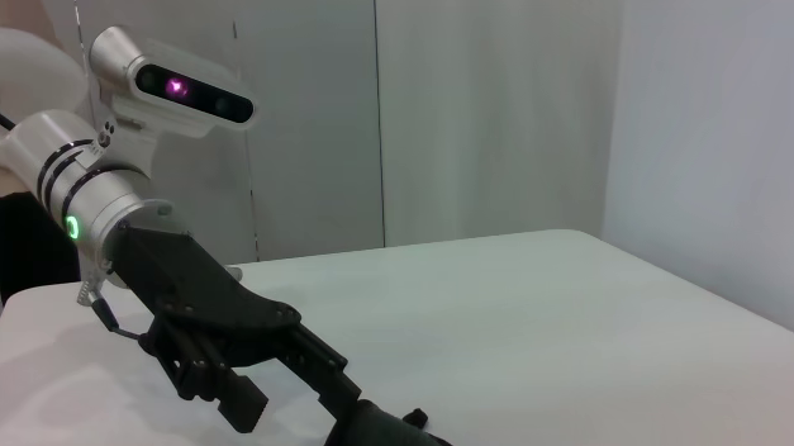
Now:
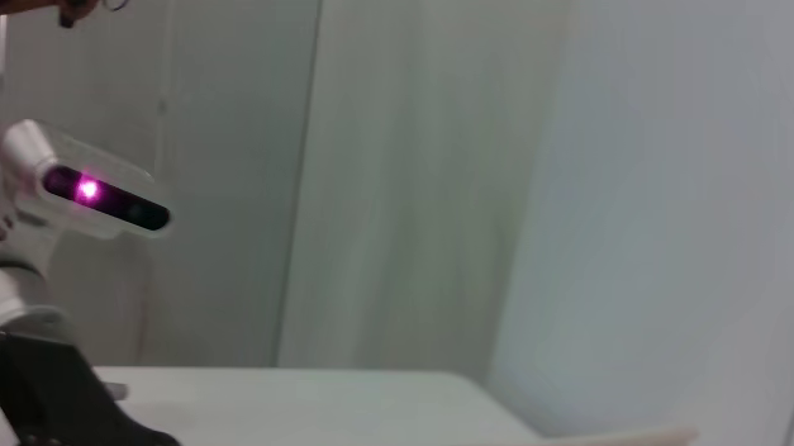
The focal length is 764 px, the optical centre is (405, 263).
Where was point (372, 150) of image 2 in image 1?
[457, 18]
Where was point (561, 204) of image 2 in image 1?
[667, 27]
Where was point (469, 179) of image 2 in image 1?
[563, 24]
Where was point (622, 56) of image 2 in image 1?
out of view
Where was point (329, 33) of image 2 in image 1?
out of view
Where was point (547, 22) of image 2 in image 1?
out of view
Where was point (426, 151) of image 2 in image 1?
[513, 6]
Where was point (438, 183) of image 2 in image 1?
[531, 36]
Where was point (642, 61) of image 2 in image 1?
out of view
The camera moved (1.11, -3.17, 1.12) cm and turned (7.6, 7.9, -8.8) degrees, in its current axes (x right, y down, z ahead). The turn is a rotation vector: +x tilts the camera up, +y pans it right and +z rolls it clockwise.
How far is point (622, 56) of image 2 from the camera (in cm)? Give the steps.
Same point in image 1: out of view, so can't triangulate
Depth ≈ 71.7 cm
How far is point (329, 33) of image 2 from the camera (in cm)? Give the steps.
Same point in image 1: out of view, so can't triangulate
Depth ≈ 134.5 cm
